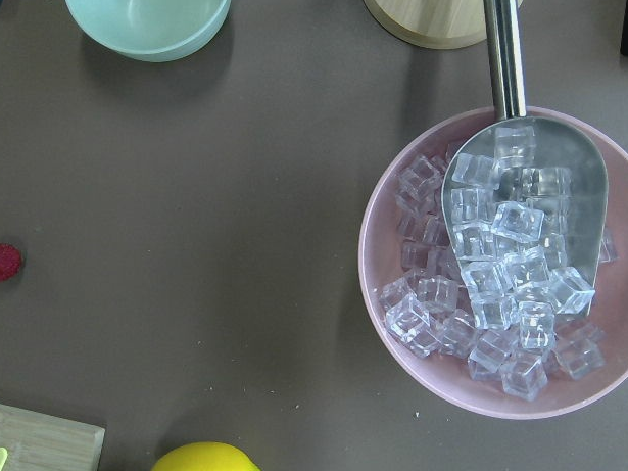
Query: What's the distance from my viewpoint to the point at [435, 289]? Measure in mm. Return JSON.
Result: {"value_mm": 342}
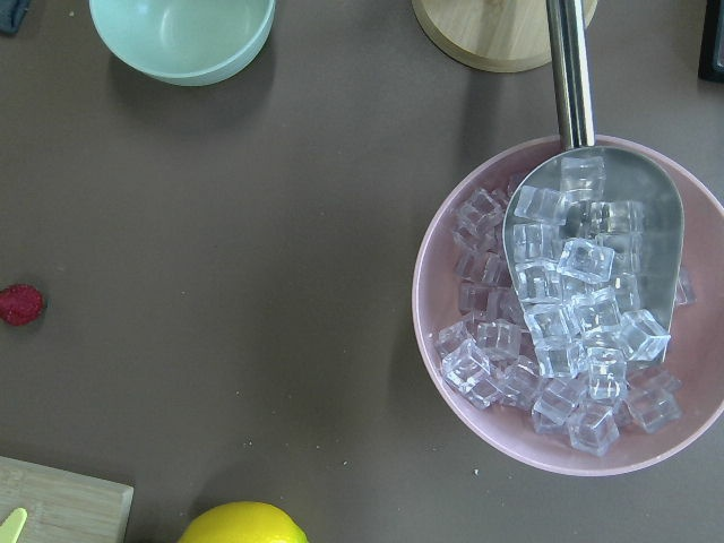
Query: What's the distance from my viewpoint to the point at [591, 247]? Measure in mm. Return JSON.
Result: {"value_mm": 310}
